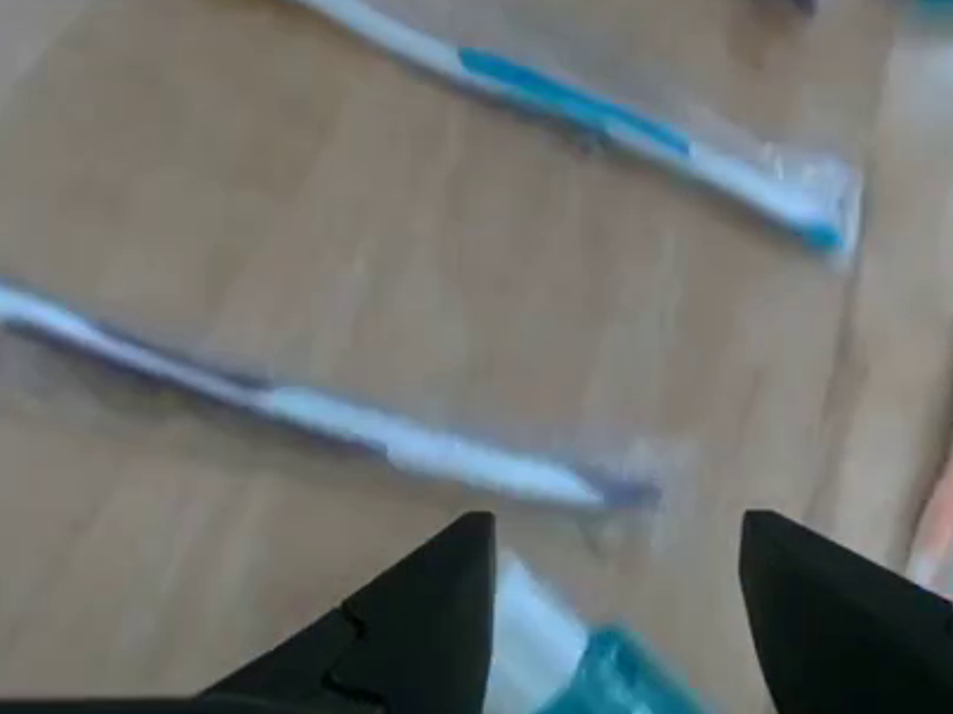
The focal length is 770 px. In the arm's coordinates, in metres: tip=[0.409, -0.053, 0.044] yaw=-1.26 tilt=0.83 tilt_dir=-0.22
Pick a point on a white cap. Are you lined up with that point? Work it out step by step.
White cap: at (541, 635)
Going straight down, the gripper lands at: (486, 572)
Gap right in the image ≈ 0.009 m
Gap up in the image ≈ -0.011 m
Image right, in the arm's axes = (cos(yaw), sin(yaw)) = (cos(-1.26), sin(-1.26)) = (0.306, -0.952)
Image up, in the arm's axes = (-sin(yaw), cos(yaw)) = (0.952, 0.306)
Move = gap right * image right + gap up * image up = 0.009 * (0.306, -0.952) + (-0.011) * (0.952, 0.306) = (-0.008, -0.012) m
Target = tip + move = (0.409, -0.053) + (-0.008, -0.012) = (0.401, -0.065) m
Distance to move = sqrt((-0.008)^2 + (-0.012)^2) = 0.014 m
Lined up (within 0.02 m)? 0.014 < 0.02, so yes
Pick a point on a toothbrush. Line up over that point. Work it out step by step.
Toothbrush: at (812, 206)
Going straight down, the gripper lands at: (486, 572)
Gap right in the image ≈ 0.092 m
Gap up in the image ≈ 0.105 m
Image right, in the arm's axes = (cos(yaw), sin(yaw)) = (cos(-1.26), sin(-1.26)) = (0.306, -0.952)
Image up, in the arm's axes = (-sin(yaw), cos(yaw)) = (0.952, 0.306)
Move = gap right * image right + gap up * image up = 0.092 * (0.306, -0.952) + 0.105 * (0.952, 0.306) = (0.128, -0.055) m
Target = tip + move = (0.409, -0.053) + (0.128, -0.055) = (0.537, -0.108) m
Distance to move = sqrt(0.128^2 + (-0.055)^2) = 0.139 m
Already lined up (within 0.02 m)? 0.139 >= 0.02, so no
